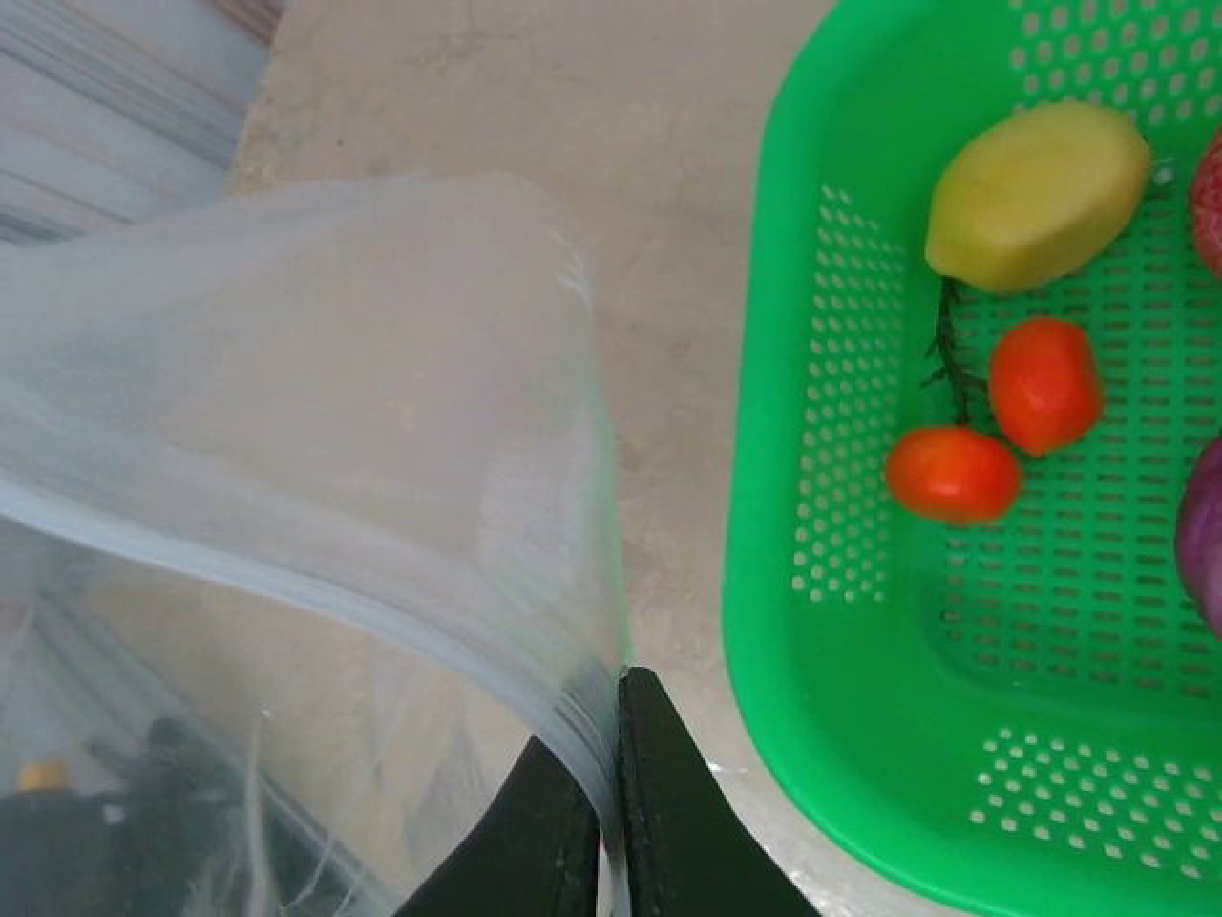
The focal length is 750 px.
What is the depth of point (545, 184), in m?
0.402
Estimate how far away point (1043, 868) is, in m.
0.175
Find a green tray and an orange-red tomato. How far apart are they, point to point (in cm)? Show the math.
Green tray: pixel (986, 705), depth ≈ 25.6 cm
Orange-red tomato: pixel (957, 476), depth ≈ 24.3 cm
Offset across the image ≈ 8.1 cm
Depth offset = 25.6 − 24.3 = 1.3 cm
Distance = √(offset across the image² + depth offset²) = √(8.1² + 1.3²) = 8.2 cm
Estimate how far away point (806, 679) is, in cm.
21.5
